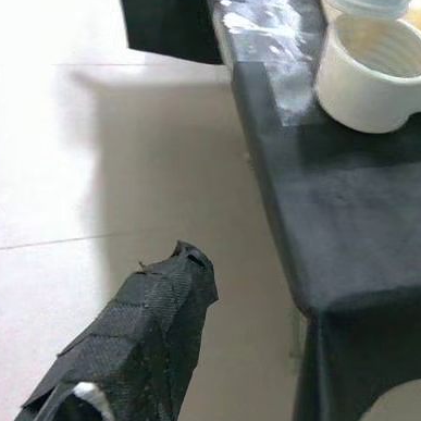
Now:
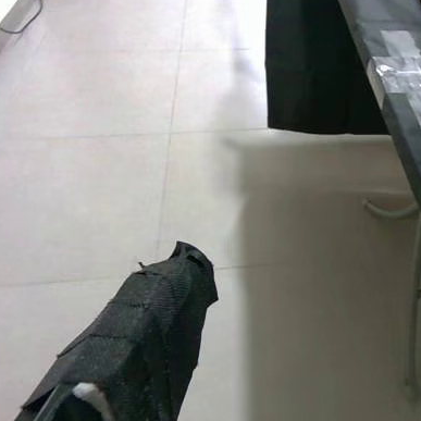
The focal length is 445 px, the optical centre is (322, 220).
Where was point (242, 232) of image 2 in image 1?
[100, 194]
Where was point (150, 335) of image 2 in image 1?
on the gripper
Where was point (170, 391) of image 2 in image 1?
on the gripper
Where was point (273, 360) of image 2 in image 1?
hidden
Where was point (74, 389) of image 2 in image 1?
on the gripper
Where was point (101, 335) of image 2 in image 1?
on the gripper
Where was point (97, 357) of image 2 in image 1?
on the gripper
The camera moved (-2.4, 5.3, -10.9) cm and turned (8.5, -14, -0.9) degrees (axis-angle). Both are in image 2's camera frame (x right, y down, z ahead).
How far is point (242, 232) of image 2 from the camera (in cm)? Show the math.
In image 1: (100, 194)
Lens distortion: small
Corrected for the turn = (100, 194) rotated by (-8.5, 14, 0.9) degrees = (223, 257)
Shift in y = 257 − 232 = 25 px
Pixels from centre = 257 − 220 = 37 px
Depth = (focal length × move down − pixels from centre × move ahead) / shift = (445 × 5.3 − 37 × (-10.9)) / 25 = (2358.5 − (-403.3)) / 25 = 2761.8 / 25 = 110.5 cm
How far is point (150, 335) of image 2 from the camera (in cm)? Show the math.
In image 1: it moves with the camera, so can't triangulate
Depth ≈ 7.1 cm
